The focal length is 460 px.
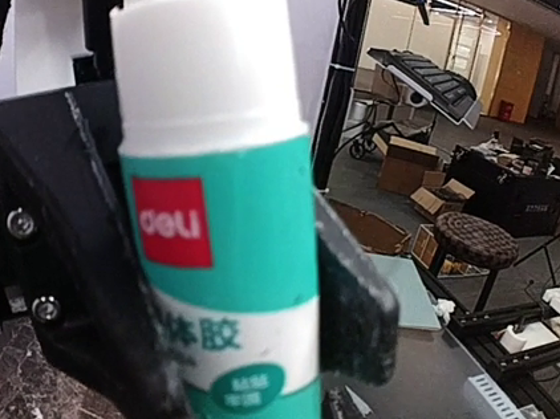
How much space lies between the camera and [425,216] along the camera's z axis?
325.0cm

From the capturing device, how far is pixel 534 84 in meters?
4.600

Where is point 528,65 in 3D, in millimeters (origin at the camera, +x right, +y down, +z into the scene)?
(2928, -1587, 4580)

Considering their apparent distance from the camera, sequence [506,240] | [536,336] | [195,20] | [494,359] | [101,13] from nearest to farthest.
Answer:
[195,20] → [101,13] → [494,359] → [536,336] → [506,240]

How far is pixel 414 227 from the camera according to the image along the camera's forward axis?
3.012 m

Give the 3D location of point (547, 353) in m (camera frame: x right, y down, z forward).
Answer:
(0.445, 0.243, 0.645)

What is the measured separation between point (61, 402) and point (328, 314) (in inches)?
18.98

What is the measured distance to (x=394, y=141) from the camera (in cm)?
357.9

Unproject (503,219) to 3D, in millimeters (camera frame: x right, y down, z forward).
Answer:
(1708, 100, 3205)

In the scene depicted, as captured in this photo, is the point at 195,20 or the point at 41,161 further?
the point at 41,161

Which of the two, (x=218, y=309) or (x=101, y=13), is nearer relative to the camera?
(x=218, y=309)

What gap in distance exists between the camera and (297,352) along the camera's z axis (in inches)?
2.11

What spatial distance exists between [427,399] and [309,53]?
52.2 centimetres

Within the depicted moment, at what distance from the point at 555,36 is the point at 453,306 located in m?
5.270

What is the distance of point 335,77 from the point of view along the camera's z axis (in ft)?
2.217

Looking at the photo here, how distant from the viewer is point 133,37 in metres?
0.042

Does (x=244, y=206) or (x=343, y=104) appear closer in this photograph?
(x=244, y=206)

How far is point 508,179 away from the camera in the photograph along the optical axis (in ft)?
10.065

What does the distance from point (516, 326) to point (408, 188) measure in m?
2.934

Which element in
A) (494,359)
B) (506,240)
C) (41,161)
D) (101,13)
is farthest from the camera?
(506,240)

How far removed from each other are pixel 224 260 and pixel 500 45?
17.714 ft

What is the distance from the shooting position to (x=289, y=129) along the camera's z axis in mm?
47
